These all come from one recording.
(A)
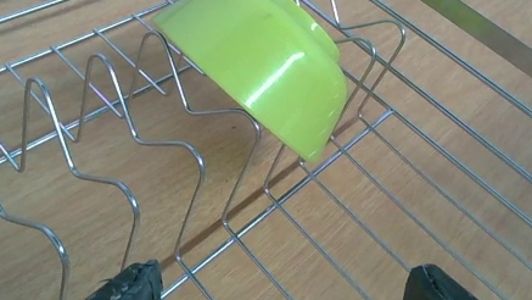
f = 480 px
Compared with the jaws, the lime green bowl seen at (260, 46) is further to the left in the image.
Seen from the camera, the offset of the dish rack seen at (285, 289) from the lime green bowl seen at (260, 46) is 0.01 meters right, 0.13 meters down and 0.04 meters forward.
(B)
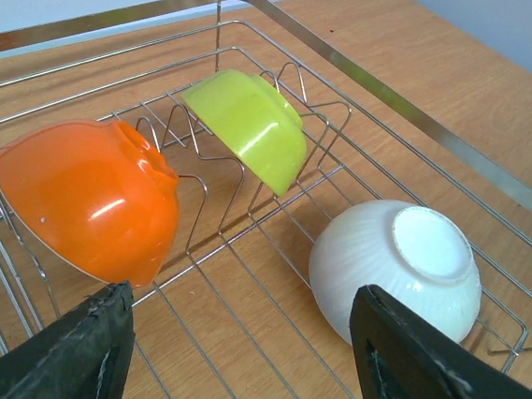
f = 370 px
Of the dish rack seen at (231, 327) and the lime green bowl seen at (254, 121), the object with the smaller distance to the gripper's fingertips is the lime green bowl.
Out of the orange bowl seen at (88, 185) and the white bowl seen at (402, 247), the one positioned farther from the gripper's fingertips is the white bowl.
